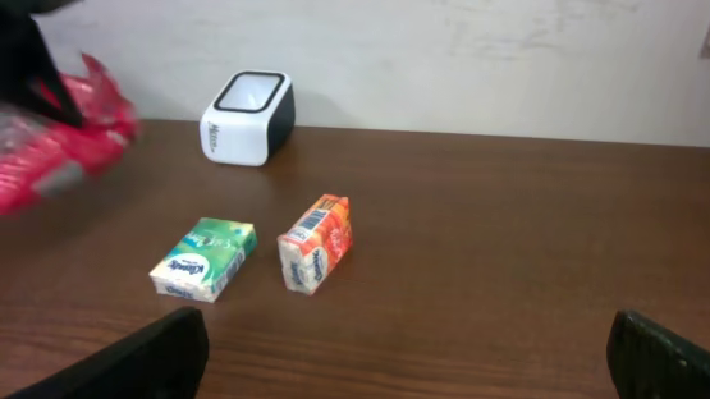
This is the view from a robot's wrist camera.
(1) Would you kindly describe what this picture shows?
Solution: A dark brown wooden table holds a green packet, an orange packet and a white-and-black device near a pale wall, with a blurry red package at the left and dark gripper fingers at the lower edges.
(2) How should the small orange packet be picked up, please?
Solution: Grip it gently by its sides so that the soft packet isn't crushed.
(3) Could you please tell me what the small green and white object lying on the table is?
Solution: It is a small packet with Kleenex-style branding, which looks like pocket tissues.
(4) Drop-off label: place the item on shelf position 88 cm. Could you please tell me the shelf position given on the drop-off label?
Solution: 88 cm
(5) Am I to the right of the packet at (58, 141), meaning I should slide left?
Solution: Yes.
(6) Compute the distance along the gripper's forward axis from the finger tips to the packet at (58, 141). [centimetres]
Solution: ~21 cm.
